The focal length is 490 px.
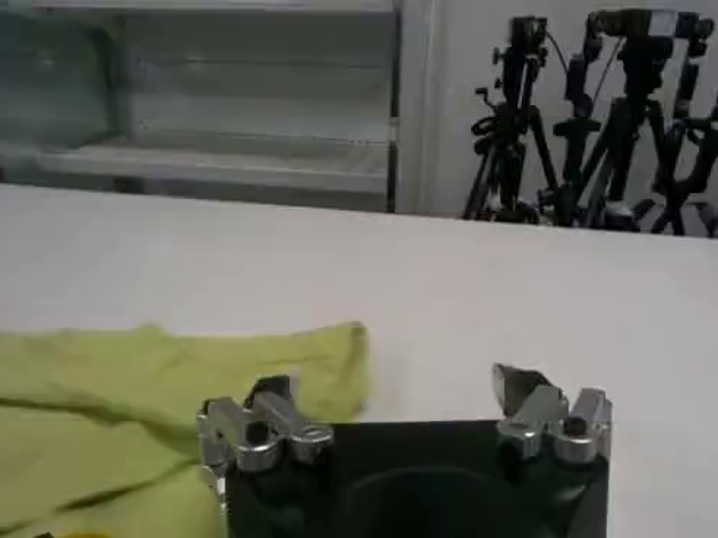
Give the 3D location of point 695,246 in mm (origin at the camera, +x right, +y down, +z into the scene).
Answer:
(387, -26, 530)

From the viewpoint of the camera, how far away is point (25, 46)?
121.1 cm

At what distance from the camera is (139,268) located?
46.7cm

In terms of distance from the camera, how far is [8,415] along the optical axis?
28.2 cm

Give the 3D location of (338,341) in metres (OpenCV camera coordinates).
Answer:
(-0.014, 0.052, 0.350)

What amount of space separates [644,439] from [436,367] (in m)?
0.13

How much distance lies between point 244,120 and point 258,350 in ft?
4.10

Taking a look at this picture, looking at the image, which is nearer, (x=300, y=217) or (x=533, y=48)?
(x=300, y=217)

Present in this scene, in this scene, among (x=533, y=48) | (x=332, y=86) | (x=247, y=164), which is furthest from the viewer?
(x=332, y=86)

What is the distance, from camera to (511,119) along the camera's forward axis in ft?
3.32

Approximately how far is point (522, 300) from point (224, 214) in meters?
0.39

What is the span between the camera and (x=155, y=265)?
474 mm

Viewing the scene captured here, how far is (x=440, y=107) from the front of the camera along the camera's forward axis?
143.9 centimetres

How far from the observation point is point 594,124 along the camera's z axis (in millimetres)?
1018

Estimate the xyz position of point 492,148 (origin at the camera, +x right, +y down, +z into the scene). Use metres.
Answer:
(0.296, -0.267, 1.063)

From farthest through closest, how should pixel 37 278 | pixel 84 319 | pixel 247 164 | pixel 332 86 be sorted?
pixel 332 86
pixel 247 164
pixel 37 278
pixel 84 319

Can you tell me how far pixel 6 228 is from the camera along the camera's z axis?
0.57 metres

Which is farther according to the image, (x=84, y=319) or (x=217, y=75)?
(x=217, y=75)

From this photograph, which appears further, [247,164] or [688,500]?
[247,164]

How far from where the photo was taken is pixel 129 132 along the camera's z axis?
153.3 centimetres

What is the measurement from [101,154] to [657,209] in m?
1.43

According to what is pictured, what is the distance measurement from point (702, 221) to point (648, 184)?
165mm

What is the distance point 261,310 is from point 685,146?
143.4cm
